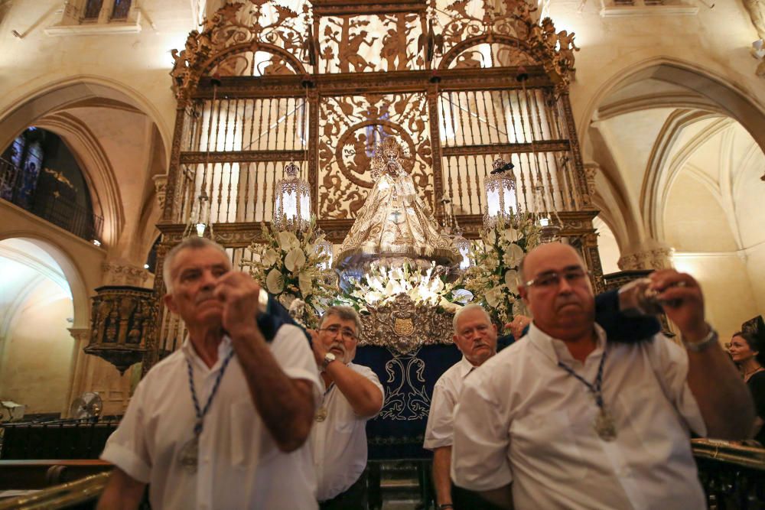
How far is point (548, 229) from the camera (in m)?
3.803
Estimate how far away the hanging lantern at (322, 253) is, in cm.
426.2
